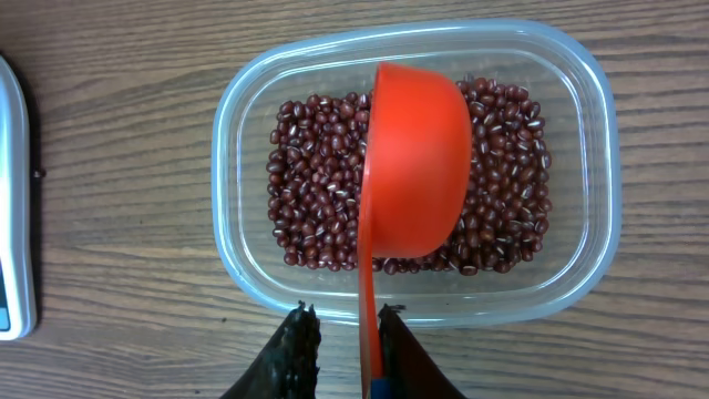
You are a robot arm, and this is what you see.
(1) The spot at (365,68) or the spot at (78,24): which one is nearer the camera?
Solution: spot at (365,68)
